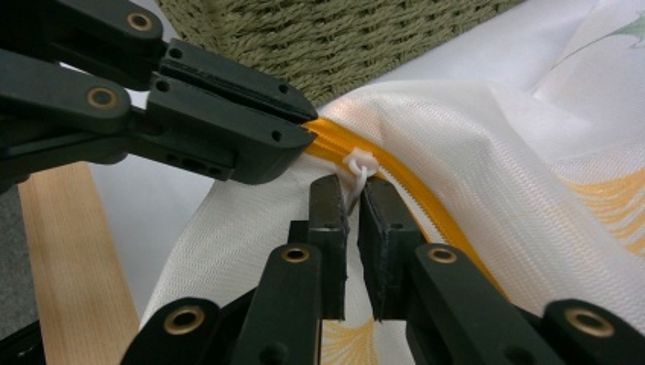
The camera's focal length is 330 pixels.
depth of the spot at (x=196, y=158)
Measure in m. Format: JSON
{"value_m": 0.078}
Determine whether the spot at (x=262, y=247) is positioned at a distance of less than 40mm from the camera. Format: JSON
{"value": false}
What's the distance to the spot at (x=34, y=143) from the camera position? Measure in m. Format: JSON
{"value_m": 0.064}
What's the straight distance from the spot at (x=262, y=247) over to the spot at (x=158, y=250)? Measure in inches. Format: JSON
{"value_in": 3.9}
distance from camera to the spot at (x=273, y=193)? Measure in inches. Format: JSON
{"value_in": 3.6}
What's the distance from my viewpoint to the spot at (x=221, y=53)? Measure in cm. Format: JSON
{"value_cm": 14.9}
